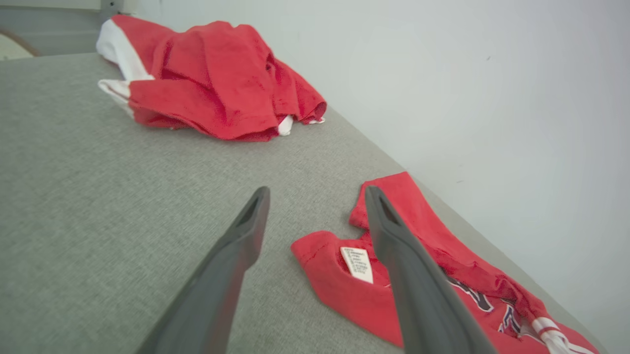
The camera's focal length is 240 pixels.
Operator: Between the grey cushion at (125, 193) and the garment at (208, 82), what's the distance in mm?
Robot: It comes to 131 mm.
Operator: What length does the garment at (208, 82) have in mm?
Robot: It comes to about 199 mm.
